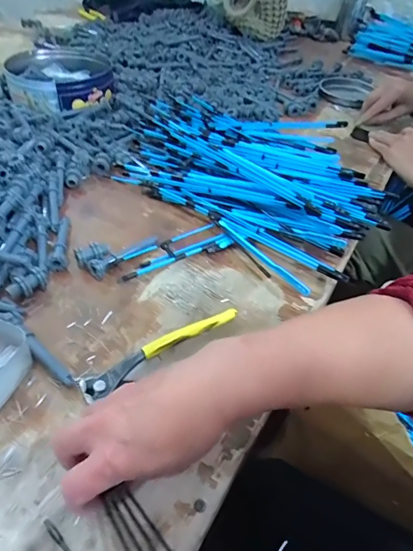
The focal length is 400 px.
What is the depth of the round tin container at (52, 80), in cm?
75.8
